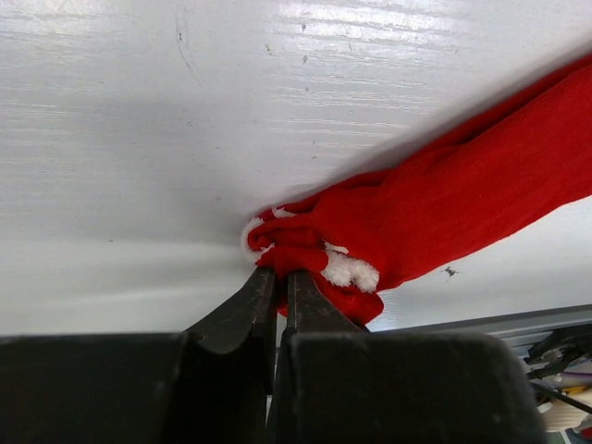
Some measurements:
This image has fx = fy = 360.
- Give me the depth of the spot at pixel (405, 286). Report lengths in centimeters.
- ~21.1cm
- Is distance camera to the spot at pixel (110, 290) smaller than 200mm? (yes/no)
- yes
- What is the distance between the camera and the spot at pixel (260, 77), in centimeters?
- ~10.0cm
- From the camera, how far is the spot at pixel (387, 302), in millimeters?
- ~223mm
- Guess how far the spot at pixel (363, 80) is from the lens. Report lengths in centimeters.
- ~10.6cm
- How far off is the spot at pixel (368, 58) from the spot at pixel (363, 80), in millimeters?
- ~6mm
